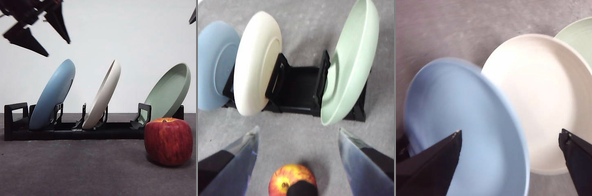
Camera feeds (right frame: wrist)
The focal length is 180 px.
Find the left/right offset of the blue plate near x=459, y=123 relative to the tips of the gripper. For the blue plate near x=459, y=123: 65 millimeters left.
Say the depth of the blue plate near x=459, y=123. 234 millimeters from the camera.
